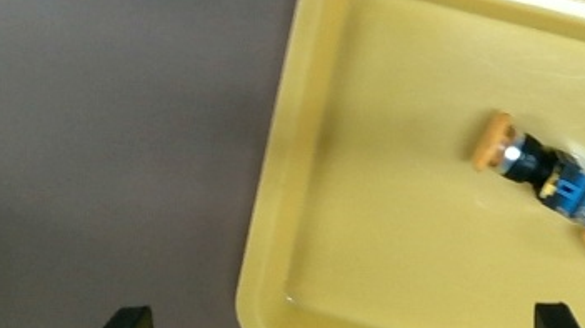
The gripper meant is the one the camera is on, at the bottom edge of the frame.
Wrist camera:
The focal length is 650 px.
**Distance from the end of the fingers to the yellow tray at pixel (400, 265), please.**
About 26.0 centimeters from the yellow tray at pixel (400, 265).

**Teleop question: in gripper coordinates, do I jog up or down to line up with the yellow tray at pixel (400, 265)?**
In the tool frame, the vertical direction toward the yellow tray at pixel (400, 265) is down.

